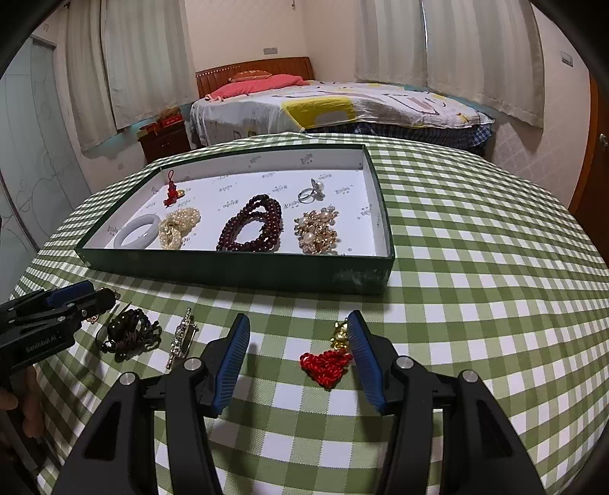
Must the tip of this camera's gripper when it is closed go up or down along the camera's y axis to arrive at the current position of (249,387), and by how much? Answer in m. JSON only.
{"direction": "down", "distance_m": 0.032}

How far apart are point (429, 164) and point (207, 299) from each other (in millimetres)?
352

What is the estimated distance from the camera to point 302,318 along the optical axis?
141 millimetres

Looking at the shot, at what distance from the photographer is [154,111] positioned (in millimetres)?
1632

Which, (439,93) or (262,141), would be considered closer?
(262,141)

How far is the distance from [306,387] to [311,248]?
10.0cm

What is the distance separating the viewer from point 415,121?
668 mm

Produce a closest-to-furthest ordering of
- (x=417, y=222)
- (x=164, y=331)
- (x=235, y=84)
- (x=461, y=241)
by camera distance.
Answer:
(x=164, y=331) → (x=461, y=241) → (x=417, y=222) → (x=235, y=84)

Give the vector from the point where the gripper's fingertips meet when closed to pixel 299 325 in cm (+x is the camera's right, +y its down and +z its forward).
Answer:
(0.1, 0.2, 0.9)

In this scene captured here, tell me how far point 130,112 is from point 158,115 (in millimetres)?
322

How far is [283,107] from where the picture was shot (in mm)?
488

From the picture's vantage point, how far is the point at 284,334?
13.4cm

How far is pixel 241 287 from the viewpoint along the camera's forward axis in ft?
0.530

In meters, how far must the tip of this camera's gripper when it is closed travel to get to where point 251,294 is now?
0.046

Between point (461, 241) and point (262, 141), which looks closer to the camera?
point (461, 241)

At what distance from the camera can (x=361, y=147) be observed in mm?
264

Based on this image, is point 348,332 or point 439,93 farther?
point 439,93

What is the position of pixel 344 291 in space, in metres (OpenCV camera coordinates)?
(0.030, 0.019, 0.146)

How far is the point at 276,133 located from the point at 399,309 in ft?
1.813

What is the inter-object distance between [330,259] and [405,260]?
76 mm

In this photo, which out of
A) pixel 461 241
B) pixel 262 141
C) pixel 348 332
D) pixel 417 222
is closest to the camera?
pixel 348 332

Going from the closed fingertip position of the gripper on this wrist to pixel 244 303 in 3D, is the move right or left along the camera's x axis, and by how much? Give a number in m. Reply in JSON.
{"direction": "left", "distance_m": 0.036}

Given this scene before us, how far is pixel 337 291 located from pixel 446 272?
89 mm

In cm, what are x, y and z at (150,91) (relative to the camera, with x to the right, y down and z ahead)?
(-143.3, -165.6, 147.0)

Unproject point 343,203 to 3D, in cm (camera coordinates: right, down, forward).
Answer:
(4.7, -5.8, 22.7)

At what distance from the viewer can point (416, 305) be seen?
13.6 cm

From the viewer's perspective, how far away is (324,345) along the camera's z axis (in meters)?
0.126
